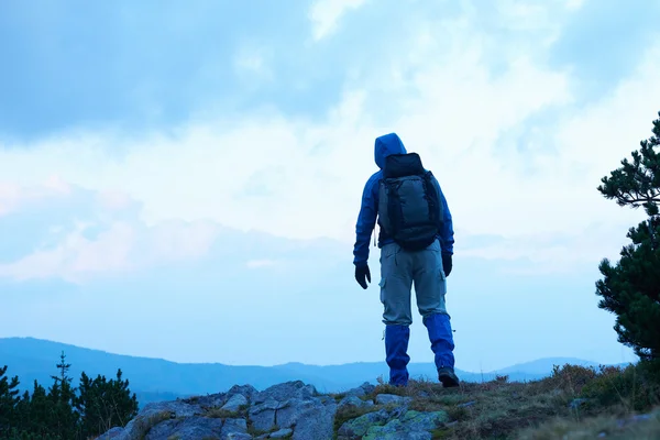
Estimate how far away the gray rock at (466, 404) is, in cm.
772.3
